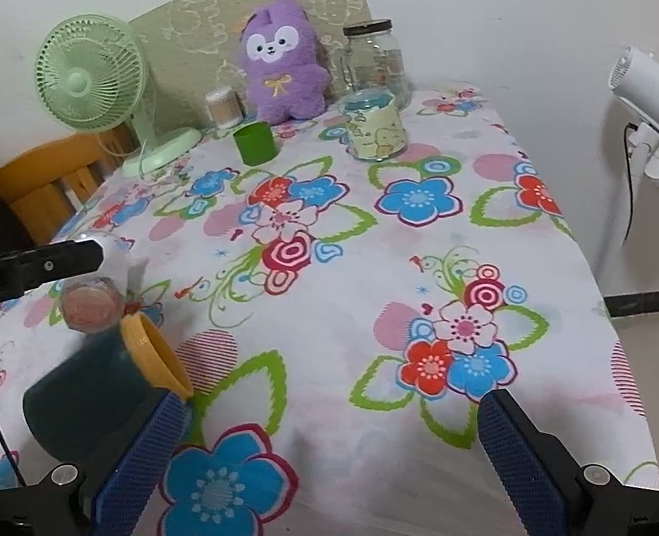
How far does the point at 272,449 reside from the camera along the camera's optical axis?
0.20 meters

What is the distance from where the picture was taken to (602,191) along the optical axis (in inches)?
27.29

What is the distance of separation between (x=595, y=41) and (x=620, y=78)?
0.15 meters

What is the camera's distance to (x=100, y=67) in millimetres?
469

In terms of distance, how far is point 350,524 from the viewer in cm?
15.5

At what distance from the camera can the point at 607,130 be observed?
608 mm

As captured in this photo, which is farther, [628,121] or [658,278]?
[658,278]

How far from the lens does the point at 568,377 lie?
7.14 inches

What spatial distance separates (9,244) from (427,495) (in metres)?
1.21

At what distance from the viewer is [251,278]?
31.7cm

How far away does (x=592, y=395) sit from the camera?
16.8cm

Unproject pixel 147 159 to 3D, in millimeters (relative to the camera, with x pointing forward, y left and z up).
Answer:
(628, 327, 198)

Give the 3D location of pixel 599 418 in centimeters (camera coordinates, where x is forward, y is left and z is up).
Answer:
(15.7, -14.3, -7.7)

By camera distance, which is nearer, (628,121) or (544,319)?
(544,319)

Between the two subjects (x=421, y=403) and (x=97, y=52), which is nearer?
(x=421, y=403)

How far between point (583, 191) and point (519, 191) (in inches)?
21.38

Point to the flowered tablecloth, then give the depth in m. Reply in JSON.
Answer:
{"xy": [395, 258], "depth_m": 0.291}

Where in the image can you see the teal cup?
(86, 397)

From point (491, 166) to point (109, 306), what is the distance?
393 mm
